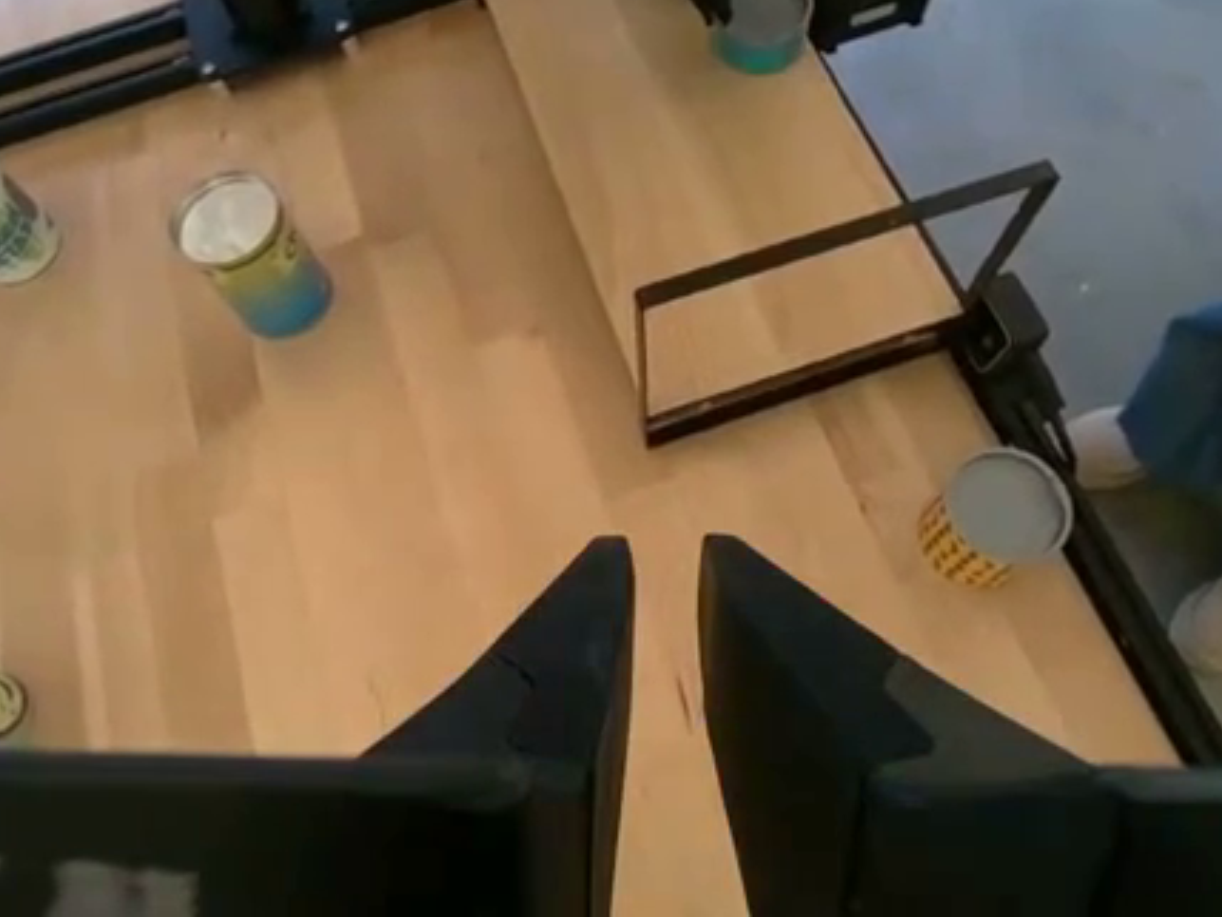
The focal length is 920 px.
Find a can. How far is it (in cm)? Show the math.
Position in the image: (237, 237)
Edge pixels: (199, 189), (318, 319)
Apparent span = √((318 - 199)² + (319 - 189)²) = 176 px
Actual span ≈ 11.0 cm
Depth = focal length × actual span / apparent span = 920 × 11.0 / 176 = 57.5 cm
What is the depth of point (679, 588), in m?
0.538
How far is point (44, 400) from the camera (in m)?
0.626
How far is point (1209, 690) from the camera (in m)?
1.227
